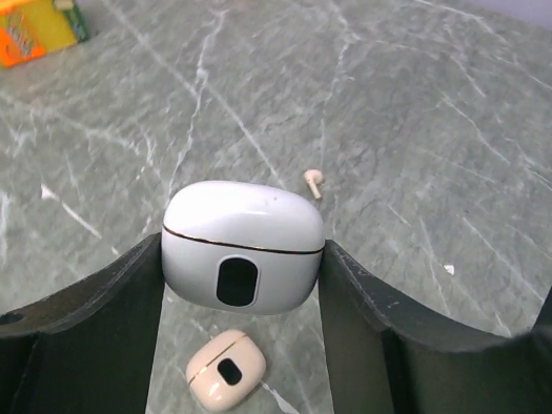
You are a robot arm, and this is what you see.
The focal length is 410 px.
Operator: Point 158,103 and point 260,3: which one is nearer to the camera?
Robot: point 158,103
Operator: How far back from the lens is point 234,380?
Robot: ~11.0 inches
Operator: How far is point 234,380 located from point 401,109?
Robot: ~13.6 inches
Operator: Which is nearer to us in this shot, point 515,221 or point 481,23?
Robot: point 515,221
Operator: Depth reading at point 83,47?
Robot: ~21.3 inches
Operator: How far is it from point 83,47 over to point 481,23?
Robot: ~21.7 inches
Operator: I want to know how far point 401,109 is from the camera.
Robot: ~18.6 inches
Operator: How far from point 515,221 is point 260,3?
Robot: ~18.0 inches
